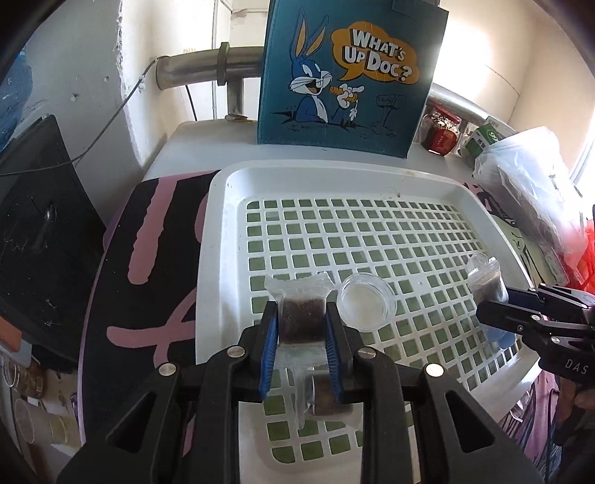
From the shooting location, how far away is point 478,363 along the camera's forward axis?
0.122 meters

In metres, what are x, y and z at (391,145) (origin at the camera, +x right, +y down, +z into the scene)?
(0.154, -0.173, 0.328)

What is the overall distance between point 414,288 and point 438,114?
1.354 feet

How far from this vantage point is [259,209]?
193 mm

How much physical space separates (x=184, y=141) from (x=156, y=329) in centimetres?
28.0

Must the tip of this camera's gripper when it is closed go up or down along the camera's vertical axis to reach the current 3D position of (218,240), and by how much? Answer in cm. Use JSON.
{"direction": "up", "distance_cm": 4.0}

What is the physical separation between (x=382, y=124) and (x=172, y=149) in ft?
1.047

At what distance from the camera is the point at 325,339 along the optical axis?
10.6 cm

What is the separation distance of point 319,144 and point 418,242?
21.0 cm

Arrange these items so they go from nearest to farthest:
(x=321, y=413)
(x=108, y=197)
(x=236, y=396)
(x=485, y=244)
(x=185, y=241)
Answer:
(x=236, y=396), (x=321, y=413), (x=185, y=241), (x=485, y=244), (x=108, y=197)

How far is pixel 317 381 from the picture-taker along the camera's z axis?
99 mm

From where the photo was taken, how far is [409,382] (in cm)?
6.4

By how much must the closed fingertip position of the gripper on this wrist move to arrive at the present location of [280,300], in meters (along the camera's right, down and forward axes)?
(-0.009, -0.010, -0.022)

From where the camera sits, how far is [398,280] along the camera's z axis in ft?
0.544

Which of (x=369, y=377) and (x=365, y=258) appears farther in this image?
(x=365, y=258)

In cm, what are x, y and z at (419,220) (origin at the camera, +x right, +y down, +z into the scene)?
(12.6, -3.0, 21.5)

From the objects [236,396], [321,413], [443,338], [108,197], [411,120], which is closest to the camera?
[236,396]

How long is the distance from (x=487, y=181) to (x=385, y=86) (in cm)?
26.6

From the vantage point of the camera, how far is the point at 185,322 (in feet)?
0.440

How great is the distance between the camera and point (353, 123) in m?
0.302

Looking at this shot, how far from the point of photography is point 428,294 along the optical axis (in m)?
0.160

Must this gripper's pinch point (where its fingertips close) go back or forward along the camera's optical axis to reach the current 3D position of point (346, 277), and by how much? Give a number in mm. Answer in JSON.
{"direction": "forward", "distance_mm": 31}

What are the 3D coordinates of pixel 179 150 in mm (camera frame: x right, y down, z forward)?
(-169, -140, 268)

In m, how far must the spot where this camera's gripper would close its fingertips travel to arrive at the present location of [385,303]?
0.066

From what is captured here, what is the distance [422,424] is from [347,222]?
168mm

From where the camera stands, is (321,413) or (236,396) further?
(321,413)

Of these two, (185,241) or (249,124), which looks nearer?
(185,241)
